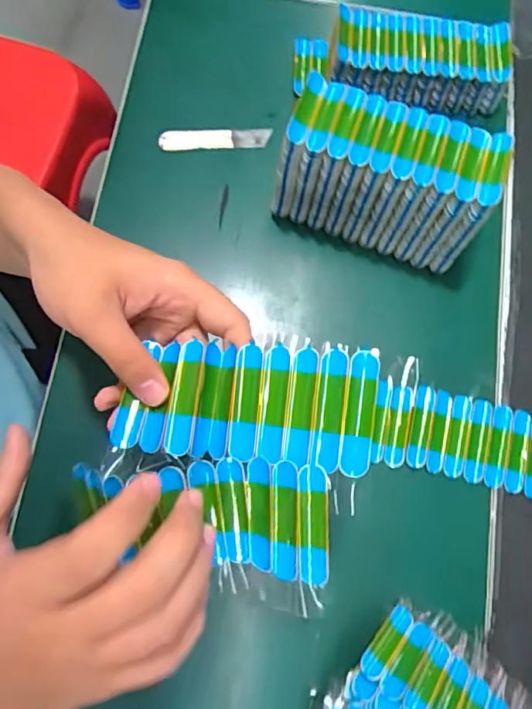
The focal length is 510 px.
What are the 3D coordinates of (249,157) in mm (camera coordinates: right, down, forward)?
(-15, -172, 447)

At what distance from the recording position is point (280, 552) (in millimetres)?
265

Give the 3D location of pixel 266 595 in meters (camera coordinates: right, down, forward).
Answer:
(0.000, 0.173, 0.366)

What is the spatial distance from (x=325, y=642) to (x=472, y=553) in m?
0.127

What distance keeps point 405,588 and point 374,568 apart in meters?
0.026

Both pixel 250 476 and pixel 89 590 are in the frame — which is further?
pixel 250 476

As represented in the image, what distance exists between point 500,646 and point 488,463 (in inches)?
4.97

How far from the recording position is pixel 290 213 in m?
0.426

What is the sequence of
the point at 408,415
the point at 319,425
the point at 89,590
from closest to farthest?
1. the point at 89,590
2. the point at 319,425
3. the point at 408,415

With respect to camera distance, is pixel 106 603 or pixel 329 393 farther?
pixel 329 393

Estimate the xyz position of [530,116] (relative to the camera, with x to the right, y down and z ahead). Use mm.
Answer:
(261, -235, 503)

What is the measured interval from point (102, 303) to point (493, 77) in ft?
1.286

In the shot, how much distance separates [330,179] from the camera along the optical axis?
0.374 meters

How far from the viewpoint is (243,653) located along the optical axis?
1.164 ft

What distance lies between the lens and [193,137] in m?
0.449

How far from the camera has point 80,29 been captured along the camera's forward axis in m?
1.482

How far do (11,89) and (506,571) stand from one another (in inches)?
36.27

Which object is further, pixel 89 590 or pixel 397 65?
pixel 397 65

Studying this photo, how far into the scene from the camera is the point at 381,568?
1.225ft

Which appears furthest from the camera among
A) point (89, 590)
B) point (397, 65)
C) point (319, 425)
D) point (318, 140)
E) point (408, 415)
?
point (397, 65)

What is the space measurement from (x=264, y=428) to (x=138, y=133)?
311 mm

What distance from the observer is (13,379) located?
392 mm

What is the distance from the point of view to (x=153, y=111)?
450 millimetres
